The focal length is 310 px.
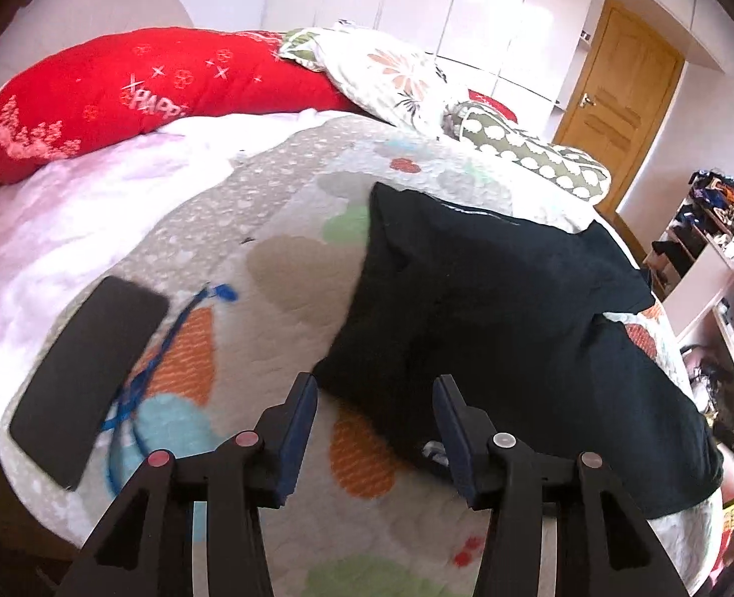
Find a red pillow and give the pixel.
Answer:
(128, 98)

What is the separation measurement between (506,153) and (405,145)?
0.852 feet

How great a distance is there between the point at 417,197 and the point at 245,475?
1.094 ft

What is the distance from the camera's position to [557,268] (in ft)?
1.014

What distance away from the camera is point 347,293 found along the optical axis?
23.8cm

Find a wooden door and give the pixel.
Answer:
[622, 88]

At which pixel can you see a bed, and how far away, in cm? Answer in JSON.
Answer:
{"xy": [288, 192], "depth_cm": 32.8}

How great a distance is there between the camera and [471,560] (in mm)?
116

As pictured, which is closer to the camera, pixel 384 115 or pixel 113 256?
pixel 113 256

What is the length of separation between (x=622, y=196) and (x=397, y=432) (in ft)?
11.385

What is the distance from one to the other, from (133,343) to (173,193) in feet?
0.690

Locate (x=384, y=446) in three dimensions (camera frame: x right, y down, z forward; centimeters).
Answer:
(1.0, 8.3, 15.9)

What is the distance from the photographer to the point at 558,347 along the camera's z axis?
0.212 meters

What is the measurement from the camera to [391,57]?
1.797 ft

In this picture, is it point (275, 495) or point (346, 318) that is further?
point (346, 318)

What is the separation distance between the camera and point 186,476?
61mm

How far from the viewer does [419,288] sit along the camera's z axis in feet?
0.778

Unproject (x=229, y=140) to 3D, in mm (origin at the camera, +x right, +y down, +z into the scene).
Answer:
(-231, -266, 430)

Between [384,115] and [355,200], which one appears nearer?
[355,200]

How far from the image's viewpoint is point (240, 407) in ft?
0.522
